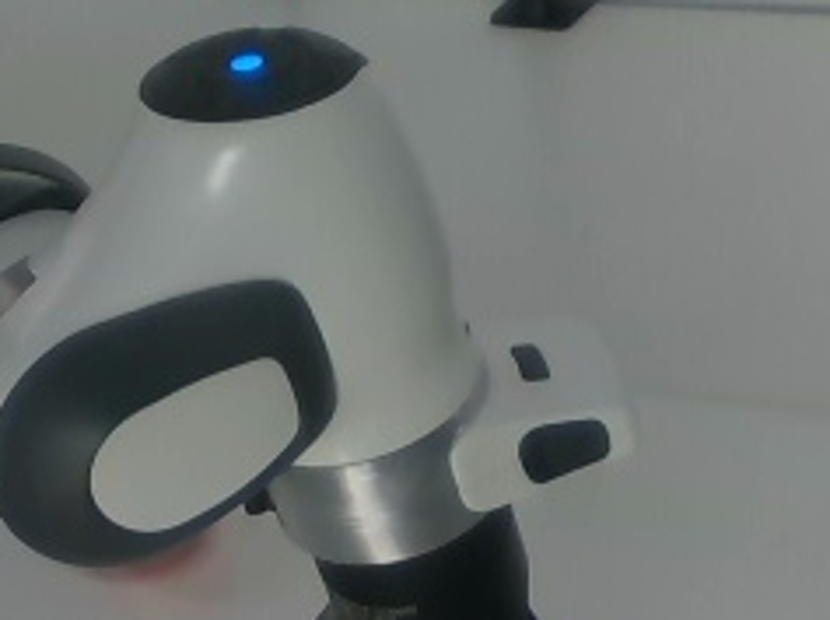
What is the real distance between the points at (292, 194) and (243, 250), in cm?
2.2
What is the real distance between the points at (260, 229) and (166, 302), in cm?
3.6
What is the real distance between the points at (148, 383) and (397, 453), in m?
0.11
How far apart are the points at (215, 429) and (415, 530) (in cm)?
10.8
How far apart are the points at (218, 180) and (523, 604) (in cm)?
22.5
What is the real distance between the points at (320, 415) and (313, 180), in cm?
7.6
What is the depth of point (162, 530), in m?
0.65
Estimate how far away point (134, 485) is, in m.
0.64
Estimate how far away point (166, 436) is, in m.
0.63
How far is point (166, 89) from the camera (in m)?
0.65
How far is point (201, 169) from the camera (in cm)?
63.1
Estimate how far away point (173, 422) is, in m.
0.63
